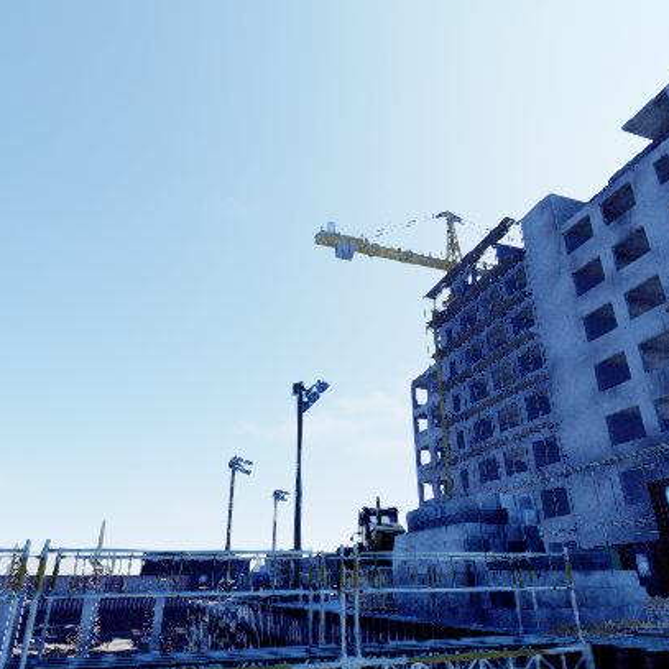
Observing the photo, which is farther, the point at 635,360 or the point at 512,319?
the point at 512,319

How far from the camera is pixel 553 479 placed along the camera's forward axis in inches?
1622

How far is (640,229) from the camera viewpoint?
123 ft

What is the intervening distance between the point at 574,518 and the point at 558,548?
451cm

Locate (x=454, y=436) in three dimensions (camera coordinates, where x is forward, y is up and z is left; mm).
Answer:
(55815, -10977, -12848)

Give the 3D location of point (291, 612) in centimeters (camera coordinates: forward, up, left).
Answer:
(2284, -1220, 185)

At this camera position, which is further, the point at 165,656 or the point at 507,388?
the point at 507,388

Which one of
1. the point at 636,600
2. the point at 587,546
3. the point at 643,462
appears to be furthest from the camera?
the point at 587,546

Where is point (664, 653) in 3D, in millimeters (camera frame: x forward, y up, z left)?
(7175, -4430, -4582)

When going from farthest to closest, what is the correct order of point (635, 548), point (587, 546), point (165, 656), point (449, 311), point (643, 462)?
point (449, 311), point (587, 546), point (643, 462), point (635, 548), point (165, 656)

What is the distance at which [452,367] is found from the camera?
57835mm

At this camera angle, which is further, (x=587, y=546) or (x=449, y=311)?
(x=449, y=311)

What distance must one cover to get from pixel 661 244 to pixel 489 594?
32659 millimetres

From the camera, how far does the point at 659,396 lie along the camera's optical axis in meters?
33.9

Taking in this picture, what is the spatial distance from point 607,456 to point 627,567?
511 inches

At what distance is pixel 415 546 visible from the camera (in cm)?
1503

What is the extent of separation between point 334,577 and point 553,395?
167 feet

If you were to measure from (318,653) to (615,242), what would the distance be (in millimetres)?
39941

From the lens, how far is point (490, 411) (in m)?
50.5

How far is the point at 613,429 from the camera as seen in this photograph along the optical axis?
3800cm

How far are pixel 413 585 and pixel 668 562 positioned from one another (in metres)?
16.3

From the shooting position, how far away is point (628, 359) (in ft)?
120

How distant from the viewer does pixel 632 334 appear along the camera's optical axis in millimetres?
36542
